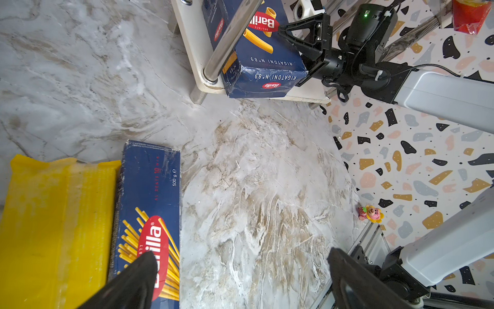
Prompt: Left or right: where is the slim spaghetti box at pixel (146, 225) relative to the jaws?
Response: Left.

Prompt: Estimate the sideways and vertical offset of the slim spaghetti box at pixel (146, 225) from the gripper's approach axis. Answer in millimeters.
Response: Left: 115 mm, then down: 68 mm.

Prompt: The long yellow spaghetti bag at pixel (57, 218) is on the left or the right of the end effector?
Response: Left.

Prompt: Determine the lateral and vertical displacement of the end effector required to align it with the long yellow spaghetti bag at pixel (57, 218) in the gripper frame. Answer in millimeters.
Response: Left: 188 mm, then down: 38 mm.

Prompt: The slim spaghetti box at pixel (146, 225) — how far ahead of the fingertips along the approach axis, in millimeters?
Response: Roughly 88 mm.

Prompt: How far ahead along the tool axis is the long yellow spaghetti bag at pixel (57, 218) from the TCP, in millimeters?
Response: Roughly 69 mm.

